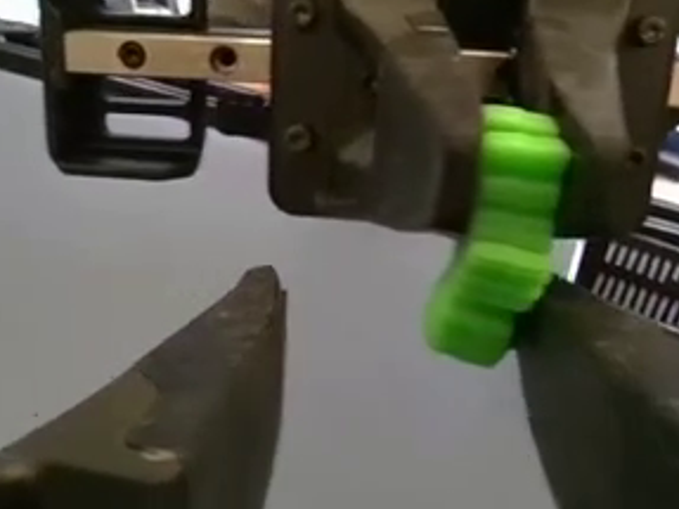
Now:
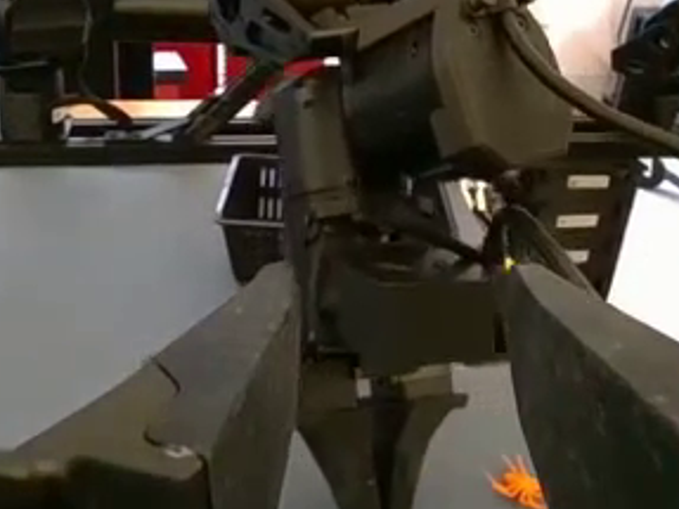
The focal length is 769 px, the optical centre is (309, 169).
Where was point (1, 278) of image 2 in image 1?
[314, 272]
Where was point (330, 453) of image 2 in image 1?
out of view
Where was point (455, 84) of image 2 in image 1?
moved
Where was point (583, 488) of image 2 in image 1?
on the gripper
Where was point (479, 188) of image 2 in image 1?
out of view
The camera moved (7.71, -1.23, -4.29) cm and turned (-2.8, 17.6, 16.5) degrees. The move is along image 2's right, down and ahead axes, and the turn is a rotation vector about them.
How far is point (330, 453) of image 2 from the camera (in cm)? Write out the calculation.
Match in image 1: out of view, so can't triangulate
Depth ≈ 29.9 cm
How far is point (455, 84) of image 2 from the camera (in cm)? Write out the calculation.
Match in image 1: it moved, so can't triangulate
Depth ≈ 25.5 cm
